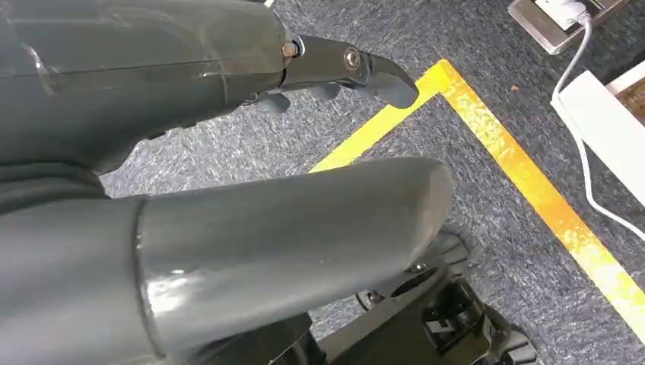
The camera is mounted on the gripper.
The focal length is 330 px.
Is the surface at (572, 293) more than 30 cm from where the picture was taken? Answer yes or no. Yes.
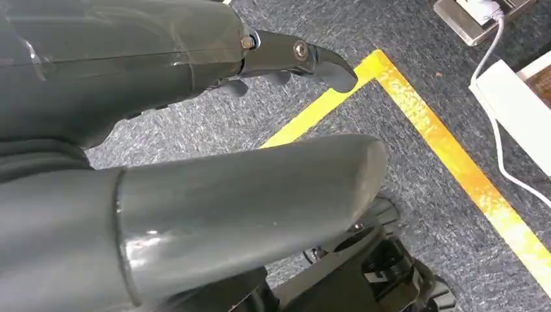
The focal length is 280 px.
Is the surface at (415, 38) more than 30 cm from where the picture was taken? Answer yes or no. Yes.
